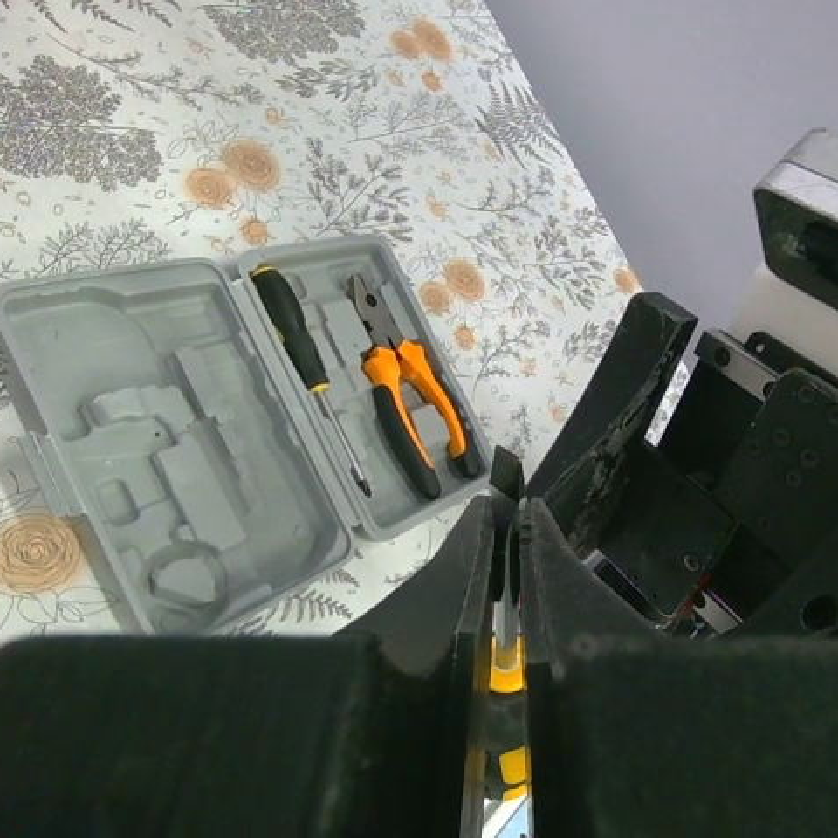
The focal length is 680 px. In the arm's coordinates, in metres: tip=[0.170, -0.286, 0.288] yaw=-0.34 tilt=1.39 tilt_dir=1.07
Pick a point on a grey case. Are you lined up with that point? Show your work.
Grey case: pixel (178, 437)
Spot straight below the gripper: (163, 646)
Error right in the image ~ -0.017 m (as if seen from straight overhead; perspective puts the point's pixel right of the landing spot)
Error up in the image ~ 0.106 m
Image right, in the arm's axes = (cos(yaw), sin(yaw)) = (cos(-0.34), sin(-0.34)) = (0.943, -0.333)
Image up, in the arm's axes = (-sin(yaw), cos(yaw)) = (0.333, 0.943)
Move = error right * image right + error up * image up = -0.017 * (0.943, -0.333) + 0.106 * (0.333, 0.943) = (0.019, 0.106) m
New position = tip + move = (0.170, -0.286) + (0.019, 0.106) = (0.189, -0.180) m
Length of the move = sqrt(0.019**2 + 0.106**2) = 0.108 m
Lined up (within 0.02 m)? 0.108 >= 0.02, so no
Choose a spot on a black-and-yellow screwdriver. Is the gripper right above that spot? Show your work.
Black-and-yellow screwdriver: pixel (280, 301)
Spot straight below the gripper: (163, 646)
Error right in the image ~ 0.018 m
Error up in the image ~ 0.205 m
Image right, in the arm's axes = (cos(yaw), sin(yaw)) = (cos(-0.34), sin(-0.34)) = (0.943, -0.333)
Image up, in the arm's axes = (-sin(yaw), cos(yaw)) = (0.333, 0.943)
Move = error right * image right + error up * image up = 0.018 * (0.943, -0.333) + 0.205 * (0.333, 0.943) = (0.085, 0.187) m
New position = tip + move = (0.170, -0.286) + (0.085, 0.187) = (0.255, -0.099) m
Length of the move = sqrt(0.085**2 + 0.187**2) = 0.205 m
Lined up (within 0.02 m)? 0.205 >= 0.02, so no
